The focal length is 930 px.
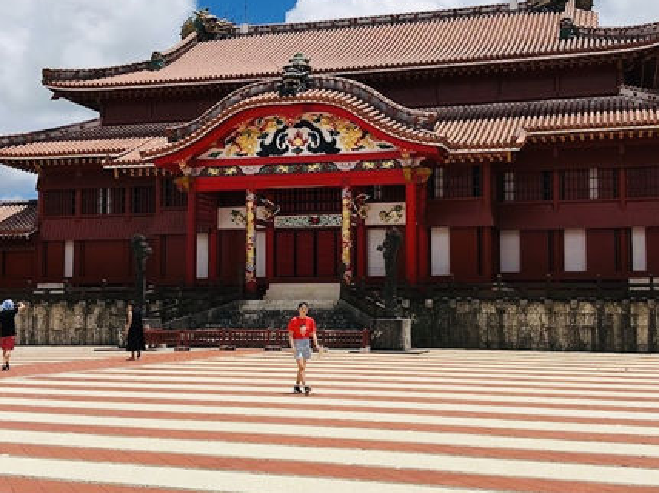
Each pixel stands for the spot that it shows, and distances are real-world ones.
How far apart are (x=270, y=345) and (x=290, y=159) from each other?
26.9 ft

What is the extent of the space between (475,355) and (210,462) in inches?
703

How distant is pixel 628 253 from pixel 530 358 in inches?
383

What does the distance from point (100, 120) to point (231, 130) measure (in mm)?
10522

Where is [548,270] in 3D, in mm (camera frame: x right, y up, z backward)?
(7842, -848, -33261)

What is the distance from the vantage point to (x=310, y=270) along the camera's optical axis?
35623 millimetres

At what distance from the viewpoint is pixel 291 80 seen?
108ft

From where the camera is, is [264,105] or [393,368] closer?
[393,368]

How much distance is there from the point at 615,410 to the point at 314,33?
34.9 metres

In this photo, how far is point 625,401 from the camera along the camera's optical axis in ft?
46.1

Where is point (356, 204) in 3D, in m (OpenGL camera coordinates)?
(1.01, 1.59, -34.71)

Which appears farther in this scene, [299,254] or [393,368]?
[299,254]

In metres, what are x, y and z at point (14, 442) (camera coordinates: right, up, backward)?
(-3.29, -2.05, -9.79)

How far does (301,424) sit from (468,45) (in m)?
29.7

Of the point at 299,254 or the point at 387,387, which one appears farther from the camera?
the point at 299,254

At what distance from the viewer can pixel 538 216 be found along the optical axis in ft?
109

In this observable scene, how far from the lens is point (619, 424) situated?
1138cm

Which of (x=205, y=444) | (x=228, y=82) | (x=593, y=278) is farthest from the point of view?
(x=228, y=82)

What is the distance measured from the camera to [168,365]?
2106cm

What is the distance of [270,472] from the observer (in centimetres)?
821

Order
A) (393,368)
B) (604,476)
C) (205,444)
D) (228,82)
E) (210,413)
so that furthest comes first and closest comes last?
(228,82)
(393,368)
(210,413)
(205,444)
(604,476)

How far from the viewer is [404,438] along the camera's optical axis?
33.3ft

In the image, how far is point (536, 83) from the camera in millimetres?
35963
